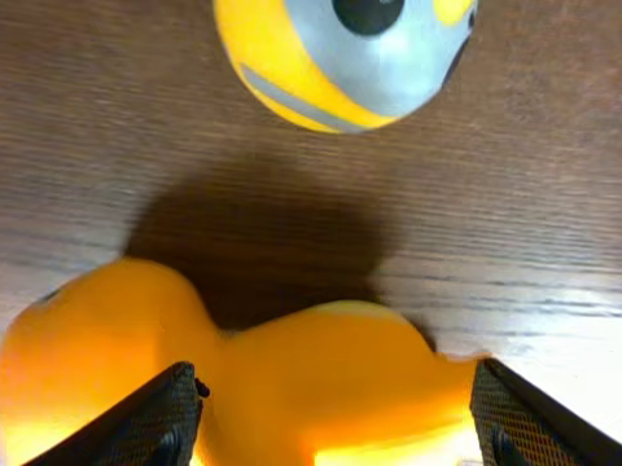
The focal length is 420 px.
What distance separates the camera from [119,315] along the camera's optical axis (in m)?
0.115

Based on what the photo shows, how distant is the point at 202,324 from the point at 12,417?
0.165ft

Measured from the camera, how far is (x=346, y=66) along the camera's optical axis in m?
0.081

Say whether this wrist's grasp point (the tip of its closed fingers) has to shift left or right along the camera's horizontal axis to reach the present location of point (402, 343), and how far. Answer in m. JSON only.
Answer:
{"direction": "right", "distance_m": 0.019}

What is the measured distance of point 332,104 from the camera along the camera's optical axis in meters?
0.090

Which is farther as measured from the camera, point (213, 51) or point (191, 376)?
point (213, 51)

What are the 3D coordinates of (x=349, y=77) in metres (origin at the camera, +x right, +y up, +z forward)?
(0.008, 0.031, 0.083)

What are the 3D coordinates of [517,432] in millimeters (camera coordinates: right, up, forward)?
(36, -35, 71)

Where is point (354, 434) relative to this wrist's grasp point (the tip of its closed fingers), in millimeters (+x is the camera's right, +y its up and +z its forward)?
(5, -14, 4)

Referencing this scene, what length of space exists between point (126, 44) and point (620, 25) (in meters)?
0.152

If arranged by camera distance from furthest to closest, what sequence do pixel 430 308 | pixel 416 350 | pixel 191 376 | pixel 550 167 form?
1. pixel 430 308
2. pixel 550 167
3. pixel 416 350
4. pixel 191 376

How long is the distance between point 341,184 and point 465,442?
8.5 centimetres

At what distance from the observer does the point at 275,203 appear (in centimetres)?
14.8

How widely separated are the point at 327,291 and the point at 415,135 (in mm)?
64

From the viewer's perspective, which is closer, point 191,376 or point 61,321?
point 191,376

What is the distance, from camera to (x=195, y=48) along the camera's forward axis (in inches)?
5.27

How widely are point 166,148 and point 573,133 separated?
0.441 ft

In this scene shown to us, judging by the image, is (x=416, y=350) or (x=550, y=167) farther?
(x=550, y=167)

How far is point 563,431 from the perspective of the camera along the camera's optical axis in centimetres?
5.9

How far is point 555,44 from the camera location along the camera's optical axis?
12.3 centimetres

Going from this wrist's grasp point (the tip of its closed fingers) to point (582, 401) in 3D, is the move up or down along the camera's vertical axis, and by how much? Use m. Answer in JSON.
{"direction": "down", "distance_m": 0.035}

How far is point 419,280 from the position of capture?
0.496 feet

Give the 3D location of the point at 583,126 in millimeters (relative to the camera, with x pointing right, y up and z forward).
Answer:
(88, 35, 129)

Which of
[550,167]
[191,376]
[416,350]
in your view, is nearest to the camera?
[191,376]

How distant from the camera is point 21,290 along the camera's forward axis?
0.551ft

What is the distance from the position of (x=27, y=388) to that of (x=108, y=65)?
97 mm

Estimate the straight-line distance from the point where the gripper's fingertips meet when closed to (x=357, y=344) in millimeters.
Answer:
19
